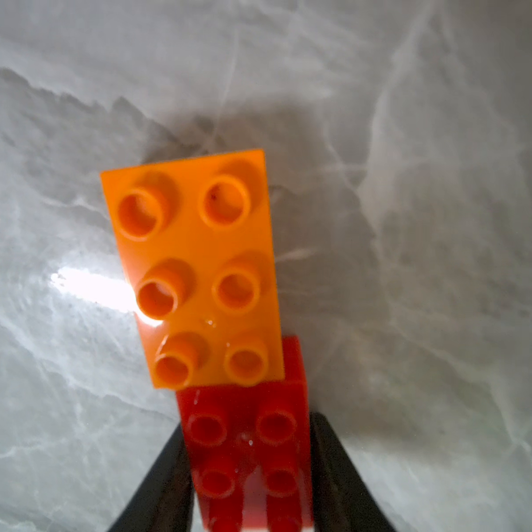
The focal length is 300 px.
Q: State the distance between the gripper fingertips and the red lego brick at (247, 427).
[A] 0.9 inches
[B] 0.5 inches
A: [A] 0.9 inches
